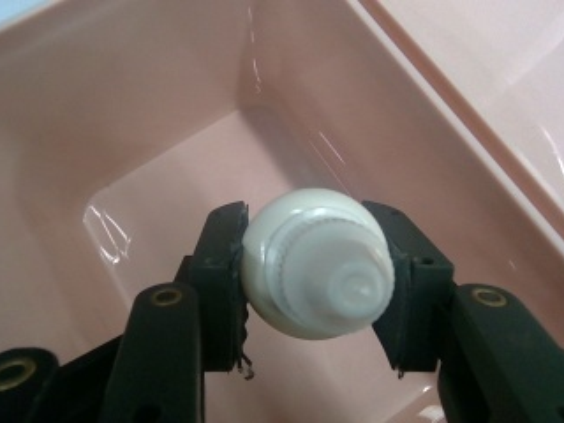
Question: If I drew a straight line from the spot at (547, 252) to the pink box located at (30, 177), how long would it be? No need to be exact.
Answer: 215 millimeters.

Question: The pink box located at (30, 177) is how far from the camera? No need to be exact.
Answer: 184 millimeters.

Question: How much distance separates the camera from the spot at (166, 57)? No need to be exact.
Answer: 179 millimeters.

Question: Estimate how far from the lens the spot at (304, 293) is. No need to be exact.
Answer: 75 millimeters.

Question: what depth is the spot at (383, 385) at
No need to be exact.
Answer: 214 millimeters.

Question: From this vantage point, how far off is the spot at (399, 304)? No need to be exact.
Answer: 79 millimeters.

Question: The spot at (499, 83): more than 100 millimeters from the lens or not?
Answer: Yes.

